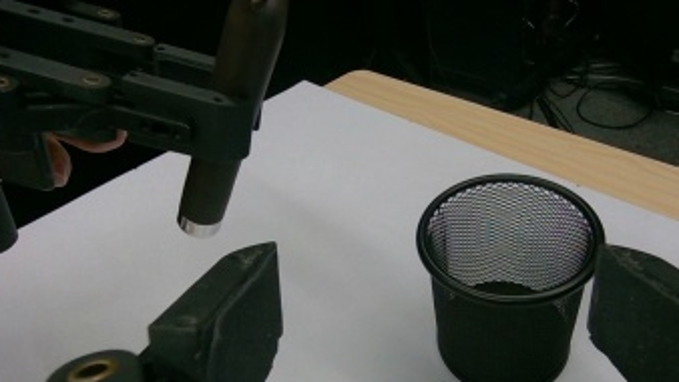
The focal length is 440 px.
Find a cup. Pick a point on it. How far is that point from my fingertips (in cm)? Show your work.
Where the fingertips would meet: pixel (431, 265), depth ≈ 11.2 cm
Cup: pixel (511, 234), depth ≈ 26.1 cm
Ahead = object depth - fingertip depth = 26.1 - 11.2 = 14.9 cm
Right of the fingertips ≈ 5.9 cm
Down from the fingertips ≈ -1.0 cm
Straight-line distance = √(ahead² + right² + down²) = √(14.9² + 5.9² + (-1.0)²) = 16.1 cm
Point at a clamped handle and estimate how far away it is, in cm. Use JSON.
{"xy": [254, 27], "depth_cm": 13.4}
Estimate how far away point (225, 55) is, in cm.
14.1
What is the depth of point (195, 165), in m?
0.168
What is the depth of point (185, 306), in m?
0.068
